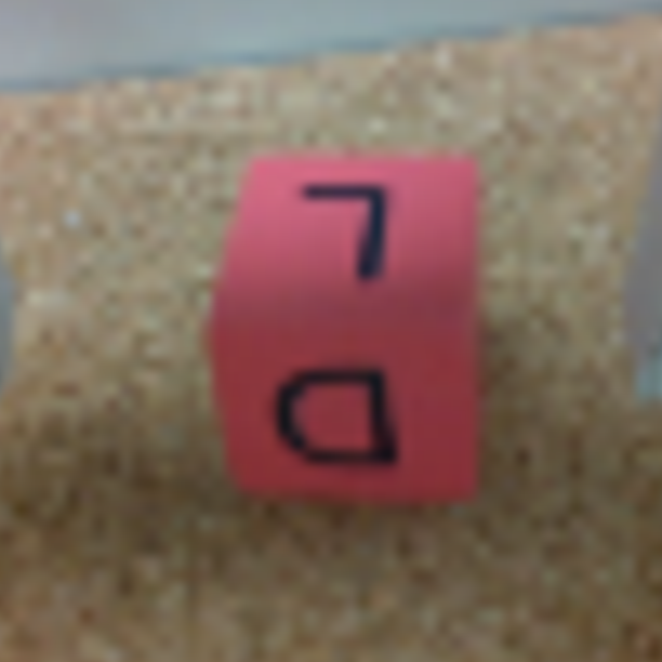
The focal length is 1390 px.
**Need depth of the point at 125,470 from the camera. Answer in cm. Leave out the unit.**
19.4

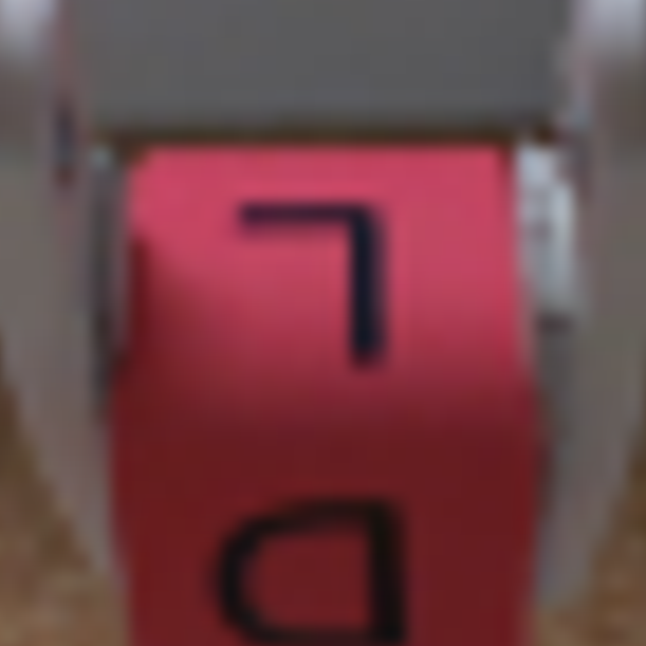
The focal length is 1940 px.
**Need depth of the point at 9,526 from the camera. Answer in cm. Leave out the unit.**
27.9

